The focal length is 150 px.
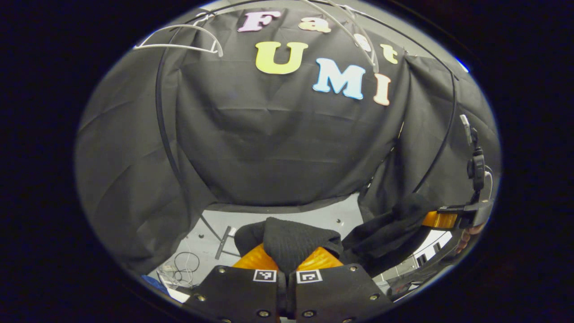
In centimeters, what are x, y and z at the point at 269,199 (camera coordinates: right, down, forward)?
(-14.9, 36.3, 122.8)

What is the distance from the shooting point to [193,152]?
855 millimetres

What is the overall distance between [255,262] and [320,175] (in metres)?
1.14

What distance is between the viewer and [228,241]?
0.90 metres

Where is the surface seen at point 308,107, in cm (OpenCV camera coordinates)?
(13.5, -38.2, 80.2)

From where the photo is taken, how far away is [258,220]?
3.750ft

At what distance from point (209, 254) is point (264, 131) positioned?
1113mm

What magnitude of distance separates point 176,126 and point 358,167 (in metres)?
1.55

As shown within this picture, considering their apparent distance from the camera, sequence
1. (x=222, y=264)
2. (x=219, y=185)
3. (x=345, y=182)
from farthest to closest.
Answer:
1. (x=345, y=182)
2. (x=219, y=185)
3. (x=222, y=264)

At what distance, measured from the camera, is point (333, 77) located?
714 millimetres

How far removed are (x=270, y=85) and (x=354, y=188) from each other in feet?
4.52

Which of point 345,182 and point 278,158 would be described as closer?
point 278,158

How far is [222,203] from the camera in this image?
47.59 inches

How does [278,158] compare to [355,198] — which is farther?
[355,198]

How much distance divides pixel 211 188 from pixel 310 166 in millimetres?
841

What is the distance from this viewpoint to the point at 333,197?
1451mm

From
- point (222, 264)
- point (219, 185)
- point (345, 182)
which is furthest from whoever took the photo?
point (345, 182)

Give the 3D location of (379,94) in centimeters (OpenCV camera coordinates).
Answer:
(67.7, -56.8, 76.7)

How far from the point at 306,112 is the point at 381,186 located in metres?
1.18

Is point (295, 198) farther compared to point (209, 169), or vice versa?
point (295, 198)

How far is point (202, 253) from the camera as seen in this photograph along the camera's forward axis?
29.47 inches

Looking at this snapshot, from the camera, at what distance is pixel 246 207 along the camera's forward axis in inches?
48.69

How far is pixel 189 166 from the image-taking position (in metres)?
0.88
